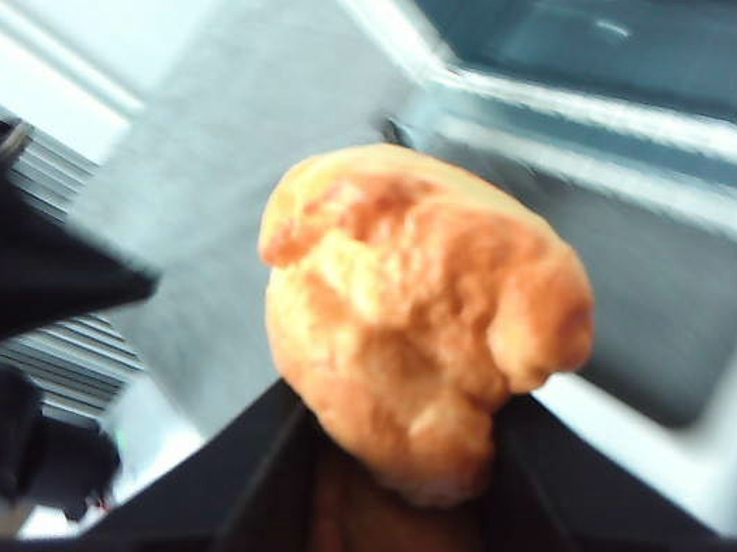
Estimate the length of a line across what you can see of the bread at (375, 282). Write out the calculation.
Actual size ~ 4.6 cm
Edges: (269, 198), (513, 392)
Size in the image = sqrt((513 - 269)**2 + (392 - 198)**2) = 312 px
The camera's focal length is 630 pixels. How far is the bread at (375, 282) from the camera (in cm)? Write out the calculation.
Distance from the camera = focal length * actual size / size in the image = 630 * 4.6 / 312 = 9.3 cm
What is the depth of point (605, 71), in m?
0.382
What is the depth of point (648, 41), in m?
0.380
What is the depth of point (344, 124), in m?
0.552
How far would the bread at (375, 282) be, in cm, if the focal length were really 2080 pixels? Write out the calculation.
Distance from the camera = focal length * actual size / size in the image = 2080 * 4.6 / 312 = 30.7 cm
